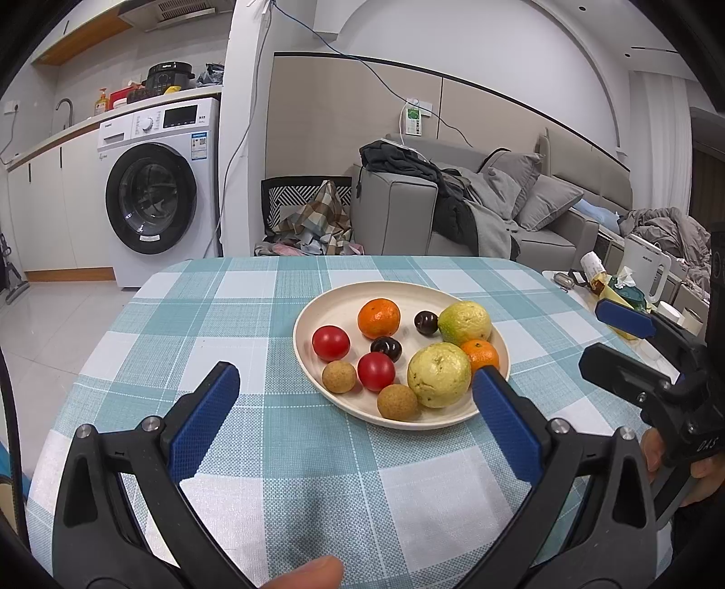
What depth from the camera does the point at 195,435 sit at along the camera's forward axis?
6.8 centimetres

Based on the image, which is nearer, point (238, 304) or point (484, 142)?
point (238, 304)

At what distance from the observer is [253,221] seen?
1.22 meters

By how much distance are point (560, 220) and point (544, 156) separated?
640 mm

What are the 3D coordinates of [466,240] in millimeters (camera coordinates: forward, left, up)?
(1009, -436, 166)

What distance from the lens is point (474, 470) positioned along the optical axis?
14.7 cm

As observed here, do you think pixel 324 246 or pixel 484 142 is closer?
pixel 324 246

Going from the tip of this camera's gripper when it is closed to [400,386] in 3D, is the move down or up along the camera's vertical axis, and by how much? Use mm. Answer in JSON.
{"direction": "down", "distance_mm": 35}

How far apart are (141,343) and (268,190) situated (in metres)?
1.40

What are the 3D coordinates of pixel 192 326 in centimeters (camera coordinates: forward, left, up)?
(26.0, 17.3, -4.6)

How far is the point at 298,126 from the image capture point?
1381 millimetres

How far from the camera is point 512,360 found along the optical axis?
0.25m

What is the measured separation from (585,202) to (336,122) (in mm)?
1756

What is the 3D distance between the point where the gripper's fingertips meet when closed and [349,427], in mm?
85

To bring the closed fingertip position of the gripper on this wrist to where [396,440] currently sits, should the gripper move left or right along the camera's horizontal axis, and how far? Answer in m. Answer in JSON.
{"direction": "right", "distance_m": 0.030}

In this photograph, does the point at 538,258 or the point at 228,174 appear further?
the point at 538,258

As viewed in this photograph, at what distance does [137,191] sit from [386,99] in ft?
4.68

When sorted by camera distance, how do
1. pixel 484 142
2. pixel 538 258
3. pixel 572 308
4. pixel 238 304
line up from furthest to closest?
pixel 484 142 → pixel 538 258 → pixel 572 308 → pixel 238 304

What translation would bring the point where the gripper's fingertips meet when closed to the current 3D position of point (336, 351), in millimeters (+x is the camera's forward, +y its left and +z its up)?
(92, 14, -21)

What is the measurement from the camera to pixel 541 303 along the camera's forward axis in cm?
36.7

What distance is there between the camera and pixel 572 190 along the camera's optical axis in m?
1.16

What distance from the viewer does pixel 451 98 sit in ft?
4.61

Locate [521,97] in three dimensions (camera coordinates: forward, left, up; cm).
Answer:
(142.2, -123.1, 137.0)

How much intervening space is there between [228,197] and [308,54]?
3.275ft

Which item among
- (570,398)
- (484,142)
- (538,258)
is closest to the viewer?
(570,398)

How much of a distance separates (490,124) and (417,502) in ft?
6.68

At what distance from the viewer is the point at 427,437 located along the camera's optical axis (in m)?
0.17
